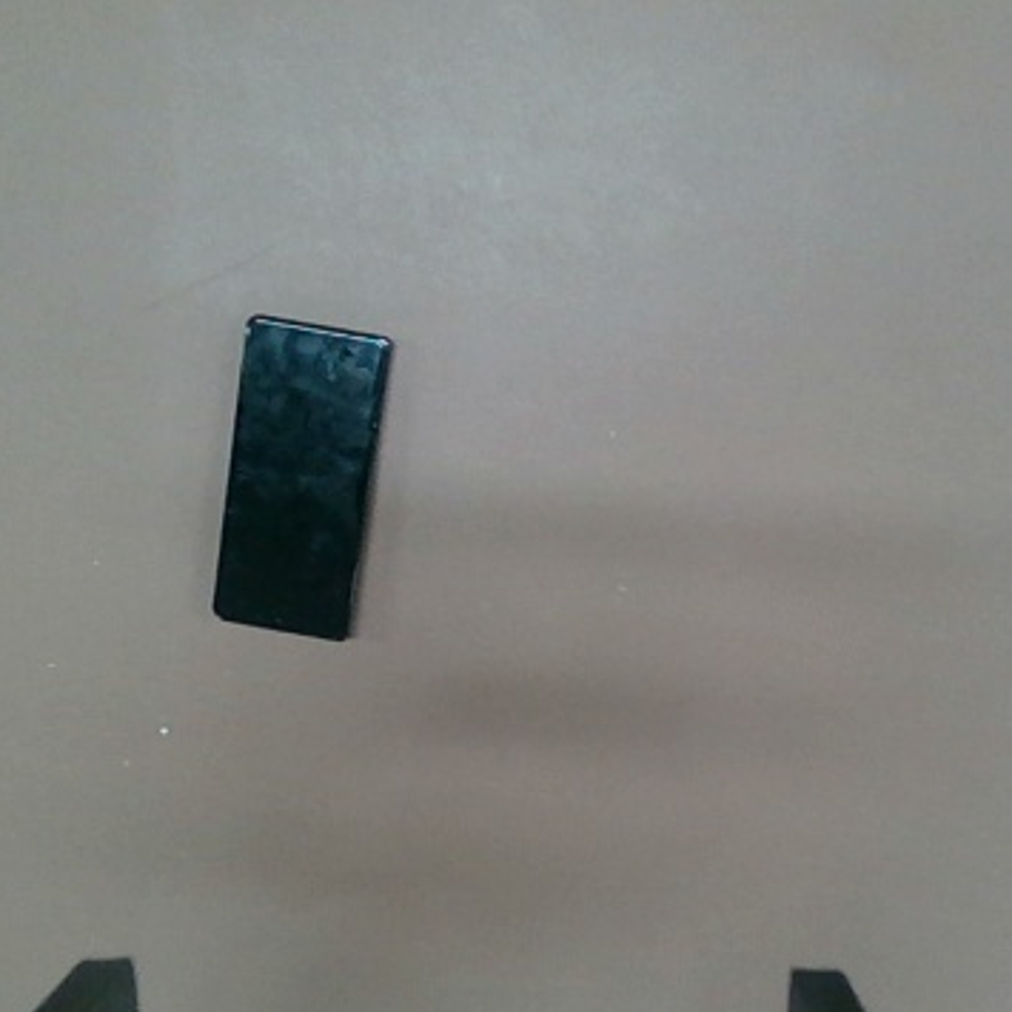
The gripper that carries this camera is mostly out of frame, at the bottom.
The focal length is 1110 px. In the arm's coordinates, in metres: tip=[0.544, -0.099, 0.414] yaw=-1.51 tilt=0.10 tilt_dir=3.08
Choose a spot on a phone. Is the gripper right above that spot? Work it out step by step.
Phone: at (315, 380)
Spot straight below the gripper: (526, 533)
Offset right in the picture ≈ -0.104 m
Offset up in the picture ≈ 0.079 m
Picture right, in the arm's axes = (cos(yaw), sin(yaw)) = (cos(-1.51), sin(-1.51)) = (0.061, -0.998)
Picture up, in the arm's axes = (-sin(yaw), cos(yaw)) = (0.998, 0.061)
Move = offset right × picture right + offset up × picture up = -0.104 × (0.061, -0.998) + 0.079 × (0.998, 0.061) = (0.072, 0.109) m
Target = tip + move = (0.544, -0.099) + (0.072, 0.109) = (0.616, 0.010) m
Length of the move = √(0.072² + 0.109²) = 0.131 m
Lined up (within 0.02 m)? 0.131 ≥ 0.02, so no
